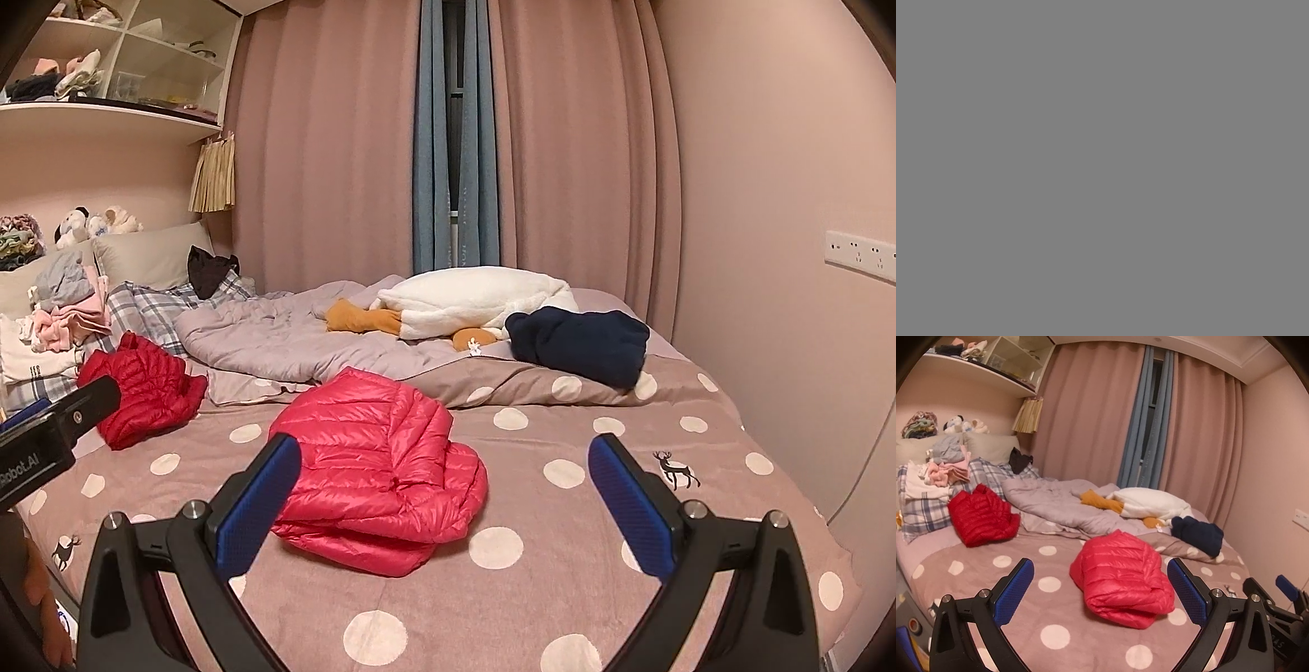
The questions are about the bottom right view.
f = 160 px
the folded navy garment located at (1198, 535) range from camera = 70.7 centimeters.
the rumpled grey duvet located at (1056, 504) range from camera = 93.5 centimeters.
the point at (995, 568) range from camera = 41.2 centimeters.
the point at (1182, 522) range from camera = 73.7 centimeters.
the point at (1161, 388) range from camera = 115.5 centimeters.
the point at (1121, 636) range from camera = 29.8 centimeters.
